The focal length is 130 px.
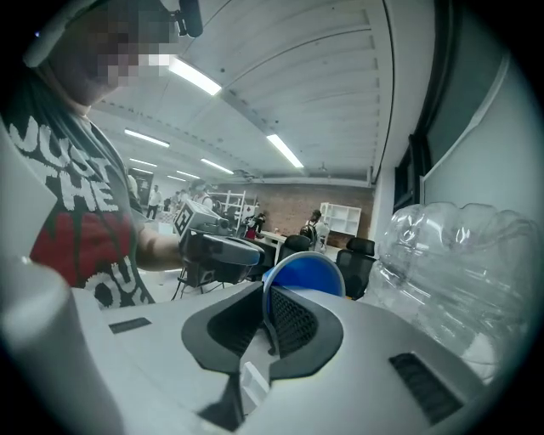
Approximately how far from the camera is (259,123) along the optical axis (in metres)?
1.807

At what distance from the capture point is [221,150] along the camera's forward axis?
323.1 centimetres

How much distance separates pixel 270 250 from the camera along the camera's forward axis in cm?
142.0

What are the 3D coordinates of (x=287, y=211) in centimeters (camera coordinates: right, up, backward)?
(50.3, 16.8, -385.7)

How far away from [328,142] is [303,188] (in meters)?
1.672

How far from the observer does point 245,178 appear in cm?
452.4

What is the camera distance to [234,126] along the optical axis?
6.791 ft

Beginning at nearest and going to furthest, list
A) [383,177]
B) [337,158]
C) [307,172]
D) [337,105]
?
[337,105]
[383,177]
[337,158]
[307,172]

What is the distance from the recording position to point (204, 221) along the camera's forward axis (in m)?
0.238

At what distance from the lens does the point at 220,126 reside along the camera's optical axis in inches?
82.76

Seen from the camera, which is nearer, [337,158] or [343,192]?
[337,158]

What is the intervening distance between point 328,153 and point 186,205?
295.7 centimetres

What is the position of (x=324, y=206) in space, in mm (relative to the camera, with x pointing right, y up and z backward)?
(1396, 303, -3225)

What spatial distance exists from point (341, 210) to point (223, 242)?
335.4 cm

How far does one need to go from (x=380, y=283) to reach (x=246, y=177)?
185.54 inches

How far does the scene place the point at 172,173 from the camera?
4451 mm

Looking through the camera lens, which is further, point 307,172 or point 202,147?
point 307,172

